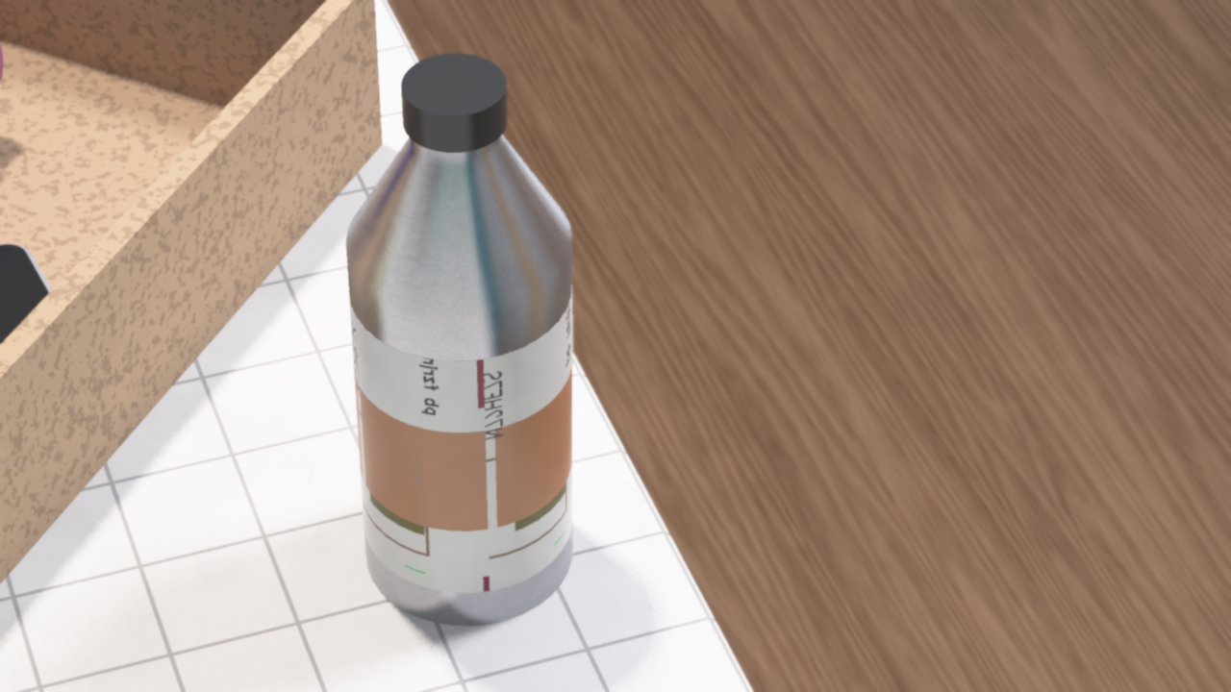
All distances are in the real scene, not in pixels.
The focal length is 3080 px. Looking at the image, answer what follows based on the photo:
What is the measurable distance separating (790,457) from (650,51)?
1.724ft

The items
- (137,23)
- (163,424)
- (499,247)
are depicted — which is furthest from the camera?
(137,23)

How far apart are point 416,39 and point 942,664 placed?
842mm

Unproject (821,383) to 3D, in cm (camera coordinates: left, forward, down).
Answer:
(-15.8, 235.4, 2.9)

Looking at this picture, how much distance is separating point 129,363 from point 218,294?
5.7 centimetres

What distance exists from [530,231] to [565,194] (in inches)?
64.71

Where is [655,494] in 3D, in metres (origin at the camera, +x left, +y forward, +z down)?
(-0.029, 2.261, 0.109)

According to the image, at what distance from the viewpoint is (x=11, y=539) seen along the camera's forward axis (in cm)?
97.7

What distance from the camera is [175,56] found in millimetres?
1162

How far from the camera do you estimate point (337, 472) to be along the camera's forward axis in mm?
1019

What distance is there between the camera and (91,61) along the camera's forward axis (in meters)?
1.18

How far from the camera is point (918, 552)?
2218mm

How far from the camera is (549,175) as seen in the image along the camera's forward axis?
2.55m

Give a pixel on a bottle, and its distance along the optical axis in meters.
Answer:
(463, 359), 0.894 meters

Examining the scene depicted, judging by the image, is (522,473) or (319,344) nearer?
(522,473)

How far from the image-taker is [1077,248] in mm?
2481

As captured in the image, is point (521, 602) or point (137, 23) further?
point (137, 23)

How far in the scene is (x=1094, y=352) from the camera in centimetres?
238.5
